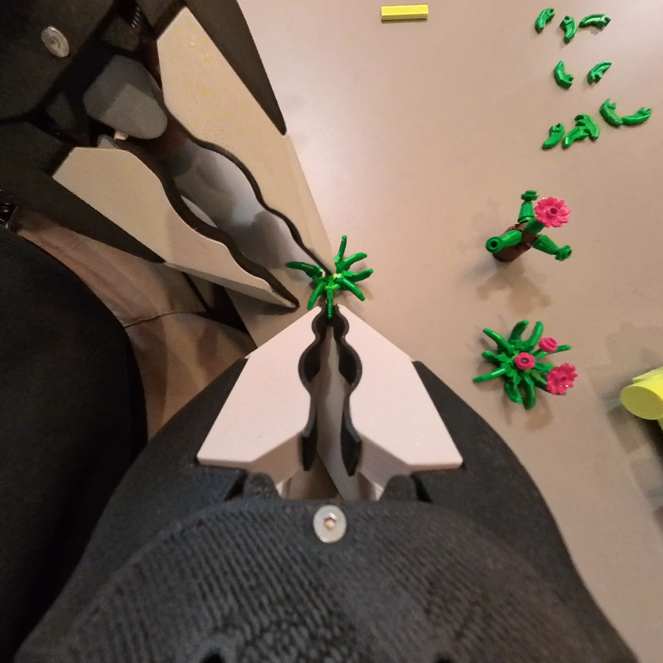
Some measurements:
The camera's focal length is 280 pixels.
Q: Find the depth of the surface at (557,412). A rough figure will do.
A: 0.14 m
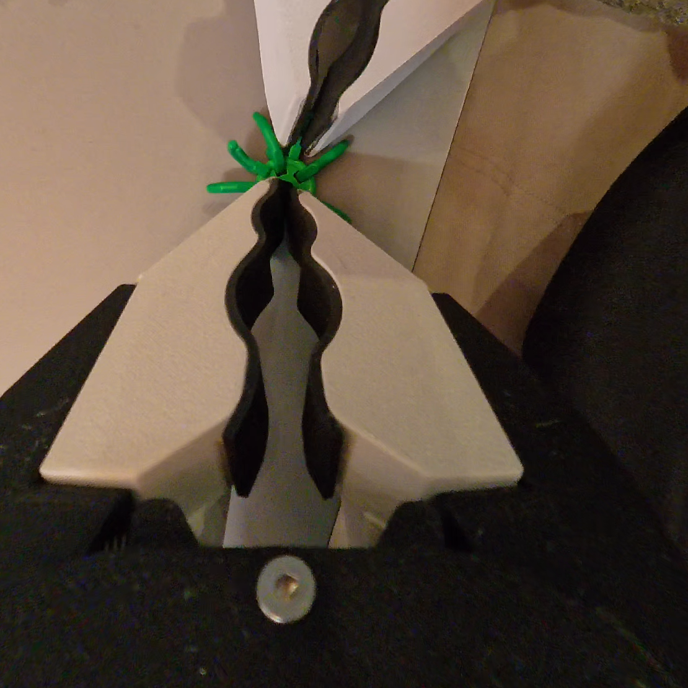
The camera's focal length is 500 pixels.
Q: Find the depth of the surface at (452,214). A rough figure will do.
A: 0.20 m
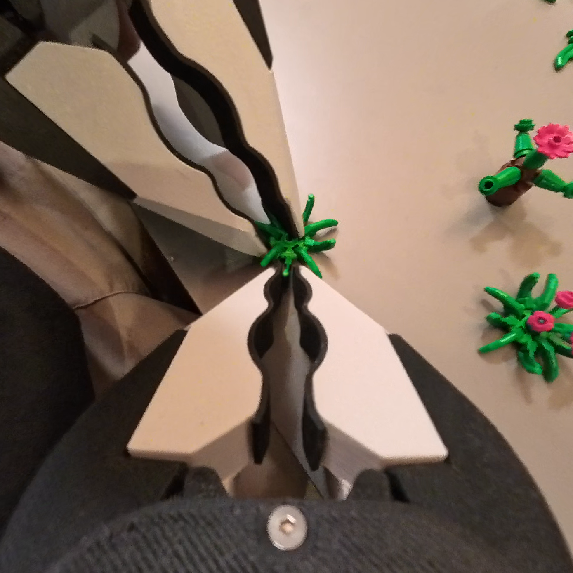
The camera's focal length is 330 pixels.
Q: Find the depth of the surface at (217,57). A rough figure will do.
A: 0.11 m
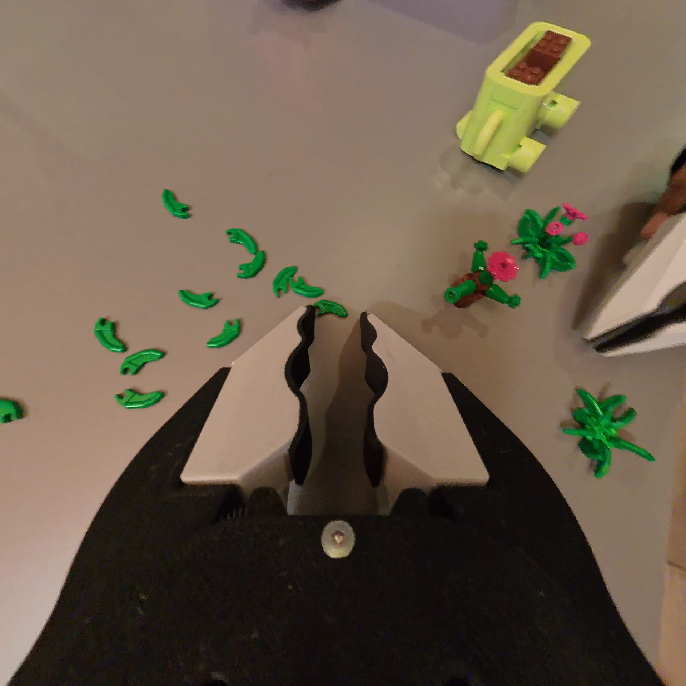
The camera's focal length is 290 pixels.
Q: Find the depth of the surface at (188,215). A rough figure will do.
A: 0.15 m
